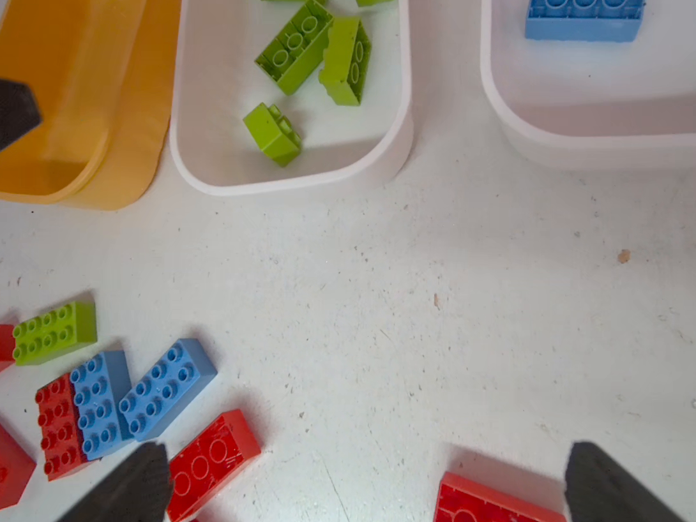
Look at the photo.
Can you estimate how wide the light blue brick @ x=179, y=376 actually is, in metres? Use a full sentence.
The width across the light blue brick @ x=179, y=376 works out to 0.034 metres.
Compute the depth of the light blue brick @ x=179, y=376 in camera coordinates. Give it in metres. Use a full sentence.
Relative to the camera, the light blue brick @ x=179, y=376 sits at a depth of 0.293 metres.
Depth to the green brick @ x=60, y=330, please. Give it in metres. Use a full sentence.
From the lens, the green brick @ x=60, y=330 is about 0.334 metres away.
